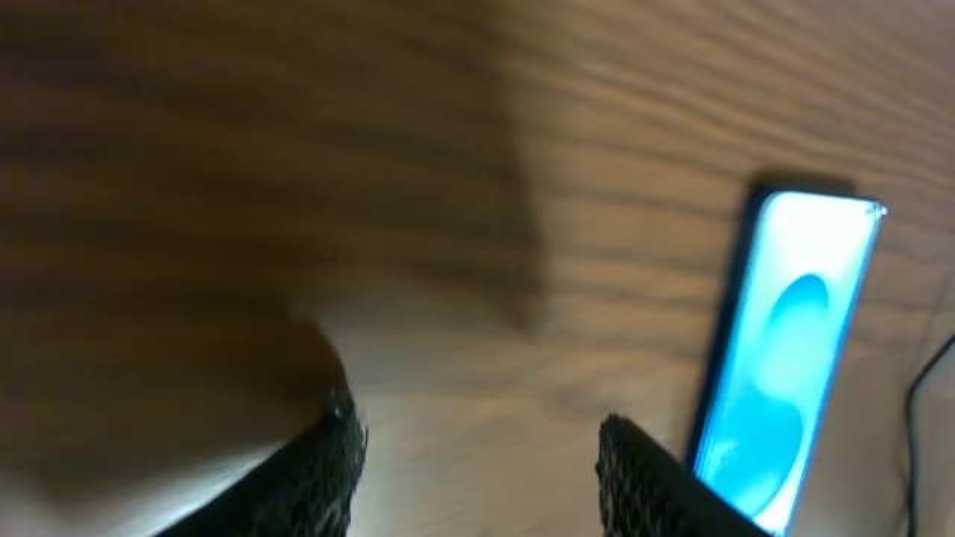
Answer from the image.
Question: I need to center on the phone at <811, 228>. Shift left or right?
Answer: right

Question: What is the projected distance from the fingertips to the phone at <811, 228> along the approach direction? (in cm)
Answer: ~7.9 cm

